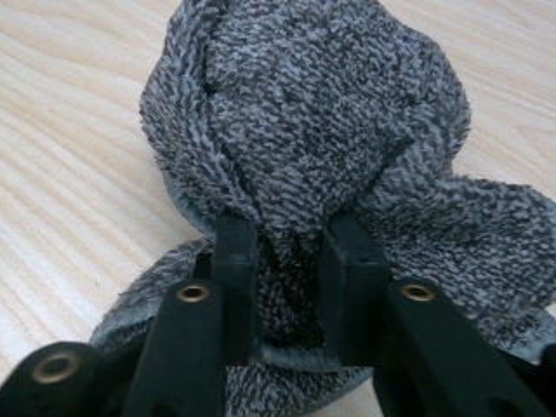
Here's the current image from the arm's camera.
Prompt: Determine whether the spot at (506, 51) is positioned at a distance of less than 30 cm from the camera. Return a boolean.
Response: True

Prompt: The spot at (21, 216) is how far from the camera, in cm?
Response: The depth is 13.2 cm.

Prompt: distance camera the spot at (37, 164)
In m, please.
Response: 0.141 m from the camera.

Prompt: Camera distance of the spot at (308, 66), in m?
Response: That's 0.087 m.

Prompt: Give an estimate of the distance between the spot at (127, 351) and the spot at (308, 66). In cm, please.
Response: Approximately 7.0 cm.

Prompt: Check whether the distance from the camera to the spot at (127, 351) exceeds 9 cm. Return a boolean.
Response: False

